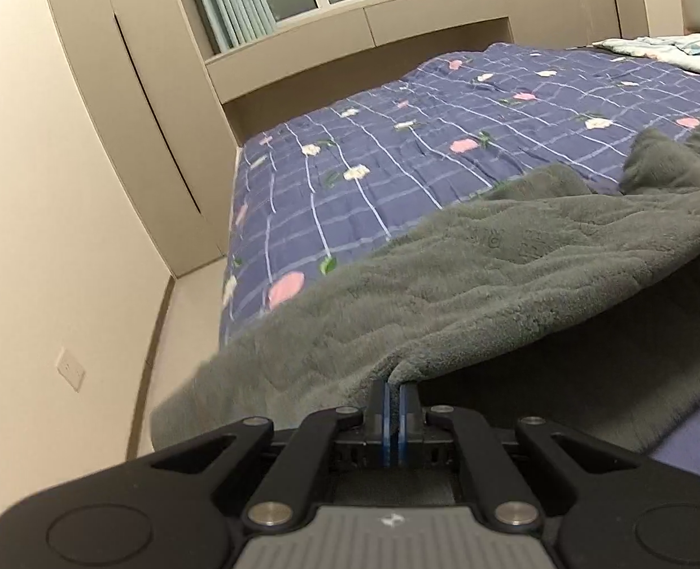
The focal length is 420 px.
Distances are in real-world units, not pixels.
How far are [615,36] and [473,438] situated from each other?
2.524 m

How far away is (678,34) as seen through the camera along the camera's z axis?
143.5 cm

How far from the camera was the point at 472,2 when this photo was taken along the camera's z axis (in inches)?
59.23

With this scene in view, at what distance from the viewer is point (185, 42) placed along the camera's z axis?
4.534ft

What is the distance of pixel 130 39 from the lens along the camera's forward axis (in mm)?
1311

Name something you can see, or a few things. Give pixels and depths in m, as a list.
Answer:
- wide bed (446, 137): 0.633 m
- grey fleece pants (503, 261): 0.226 m

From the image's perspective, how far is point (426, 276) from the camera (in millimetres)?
238

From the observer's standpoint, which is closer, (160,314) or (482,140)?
(482,140)

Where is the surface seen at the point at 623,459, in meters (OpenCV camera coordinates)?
(0.054, 0.035, 0.065)

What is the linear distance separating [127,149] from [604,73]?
1.728m

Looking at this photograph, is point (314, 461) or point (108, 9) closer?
point (314, 461)

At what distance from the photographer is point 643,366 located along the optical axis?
0.180 meters

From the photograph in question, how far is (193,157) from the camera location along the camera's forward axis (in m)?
1.630

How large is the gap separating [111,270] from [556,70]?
59.41 inches

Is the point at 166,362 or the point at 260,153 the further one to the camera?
the point at 166,362

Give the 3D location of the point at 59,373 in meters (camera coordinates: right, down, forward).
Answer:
(-0.756, 0.223, 0.868)

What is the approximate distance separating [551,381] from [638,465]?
13.7cm

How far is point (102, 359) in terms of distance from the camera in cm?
108.3
